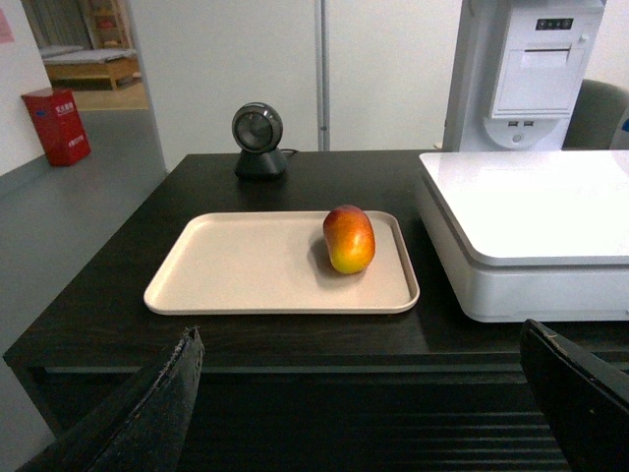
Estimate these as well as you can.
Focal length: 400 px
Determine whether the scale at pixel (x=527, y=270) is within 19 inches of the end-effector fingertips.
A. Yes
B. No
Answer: A.
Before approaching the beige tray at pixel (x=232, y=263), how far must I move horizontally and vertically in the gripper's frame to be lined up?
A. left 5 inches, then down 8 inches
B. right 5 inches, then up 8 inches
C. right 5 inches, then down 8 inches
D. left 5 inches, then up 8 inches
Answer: A.
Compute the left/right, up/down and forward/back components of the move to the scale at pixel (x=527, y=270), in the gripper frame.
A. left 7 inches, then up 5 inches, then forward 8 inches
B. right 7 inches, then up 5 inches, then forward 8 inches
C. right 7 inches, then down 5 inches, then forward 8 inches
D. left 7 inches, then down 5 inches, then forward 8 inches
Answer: C.
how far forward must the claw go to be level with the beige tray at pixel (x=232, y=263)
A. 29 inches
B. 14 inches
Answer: B.
